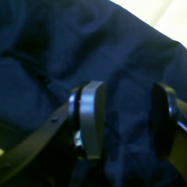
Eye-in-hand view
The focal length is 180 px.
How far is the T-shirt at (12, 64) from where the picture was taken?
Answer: That's 18.0 cm.
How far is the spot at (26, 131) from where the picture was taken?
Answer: That's 16.0 cm.
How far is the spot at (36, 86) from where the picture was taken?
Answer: That's 17.1 cm.
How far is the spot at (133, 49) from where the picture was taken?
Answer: That's 16.2 cm.
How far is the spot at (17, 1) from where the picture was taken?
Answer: That's 18.7 cm.
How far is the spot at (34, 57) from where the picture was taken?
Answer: That's 18.1 cm.
